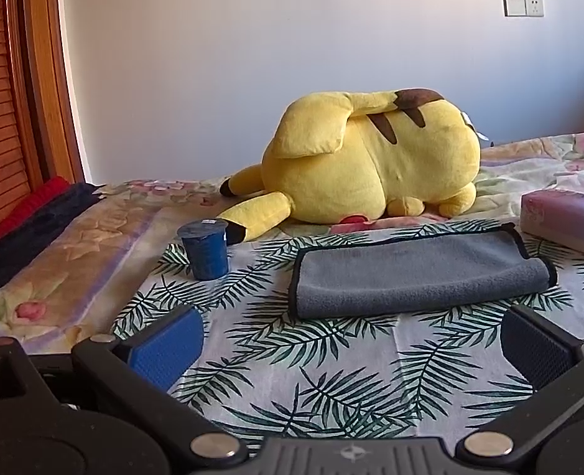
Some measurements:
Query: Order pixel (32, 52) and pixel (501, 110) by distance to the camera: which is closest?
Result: pixel (32, 52)
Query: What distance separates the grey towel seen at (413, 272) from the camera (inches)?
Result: 21 inches
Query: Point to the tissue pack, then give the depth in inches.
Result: (578, 222), 20 inches
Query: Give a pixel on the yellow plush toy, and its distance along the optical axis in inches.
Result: (369, 163), 29 inches
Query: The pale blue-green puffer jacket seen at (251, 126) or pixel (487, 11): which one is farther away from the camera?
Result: not in view
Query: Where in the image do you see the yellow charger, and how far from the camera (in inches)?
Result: yellow charger not found
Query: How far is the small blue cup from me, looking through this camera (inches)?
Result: 23 inches
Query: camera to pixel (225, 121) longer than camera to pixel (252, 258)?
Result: yes
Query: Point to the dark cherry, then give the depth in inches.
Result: not in the image
